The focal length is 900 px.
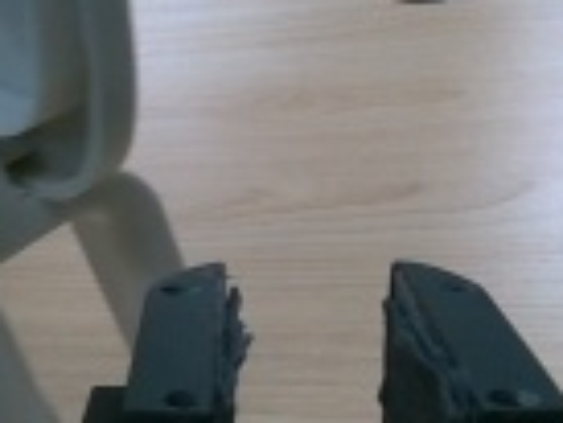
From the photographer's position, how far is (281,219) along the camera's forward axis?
27.2 centimetres

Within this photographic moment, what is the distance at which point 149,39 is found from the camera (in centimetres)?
40.3

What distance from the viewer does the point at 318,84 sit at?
0.340 metres

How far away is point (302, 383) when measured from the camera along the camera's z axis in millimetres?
215

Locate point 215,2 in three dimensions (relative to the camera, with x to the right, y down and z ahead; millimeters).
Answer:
(-31, -97, 426)

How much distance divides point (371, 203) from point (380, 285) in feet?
0.126

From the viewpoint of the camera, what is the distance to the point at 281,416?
0.206 metres

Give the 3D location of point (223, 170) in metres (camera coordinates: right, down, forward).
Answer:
(-0.020, -0.013, 0.301)

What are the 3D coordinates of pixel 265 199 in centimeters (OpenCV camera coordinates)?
(-0.5, -0.3, 28.3)

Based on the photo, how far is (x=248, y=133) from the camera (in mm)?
320

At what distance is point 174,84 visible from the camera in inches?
14.17

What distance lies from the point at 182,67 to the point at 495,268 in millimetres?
182

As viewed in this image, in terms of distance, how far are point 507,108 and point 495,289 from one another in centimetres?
9.4

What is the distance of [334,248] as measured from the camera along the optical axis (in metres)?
0.257

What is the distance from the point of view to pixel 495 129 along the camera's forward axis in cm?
29.6

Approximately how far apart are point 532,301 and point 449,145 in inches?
3.12
